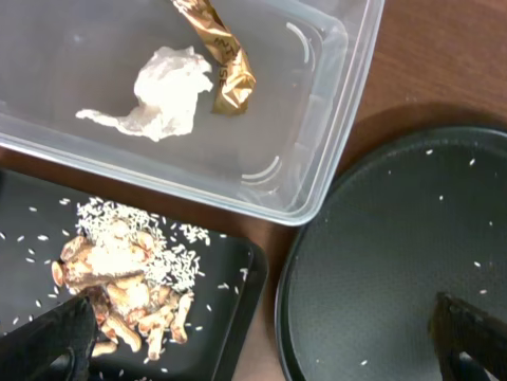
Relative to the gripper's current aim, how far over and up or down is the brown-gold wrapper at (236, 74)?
left 2 centimeters, then up 3 centimeters

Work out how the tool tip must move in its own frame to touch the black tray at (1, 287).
left 24 centimeters, then down 14 centimeters, then forward 17 centimeters

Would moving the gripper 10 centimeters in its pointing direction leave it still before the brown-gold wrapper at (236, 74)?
yes

